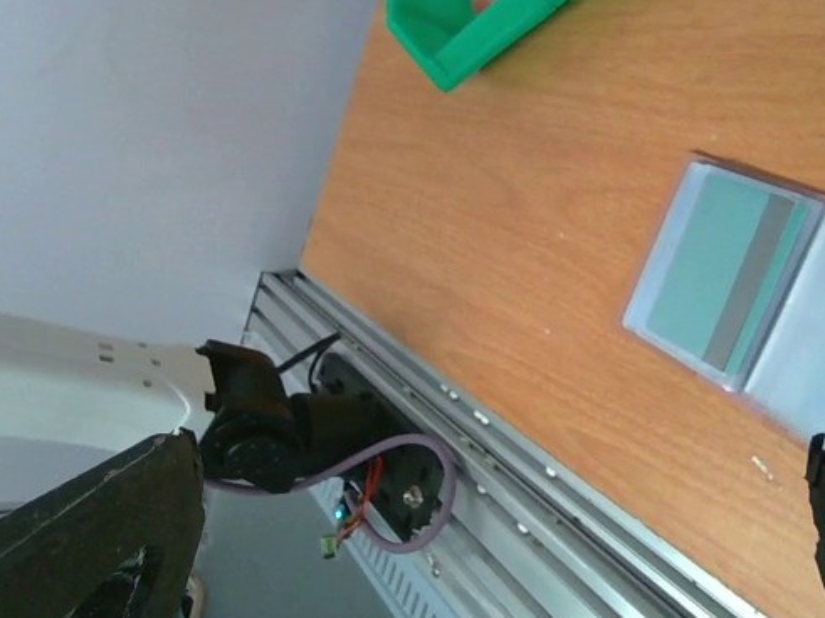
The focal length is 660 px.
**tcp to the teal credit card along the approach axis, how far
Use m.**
It's 0.212 m.

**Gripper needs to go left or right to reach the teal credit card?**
Right!

